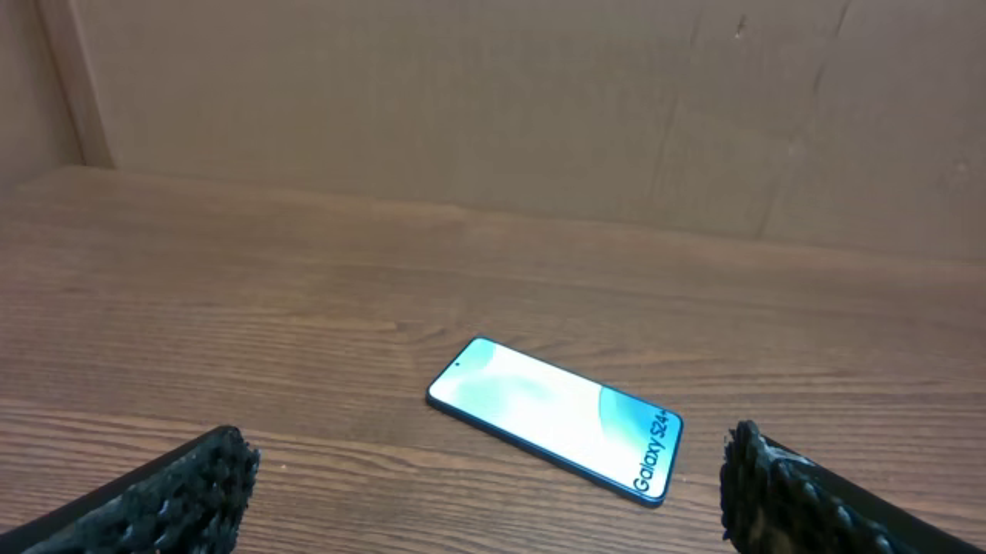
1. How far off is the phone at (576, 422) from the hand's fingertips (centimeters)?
Distance is 23.8 centimeters.
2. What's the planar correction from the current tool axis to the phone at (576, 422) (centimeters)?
It's 5.3 centimeters right and 15.1 centimeters down in the gripper's frame.
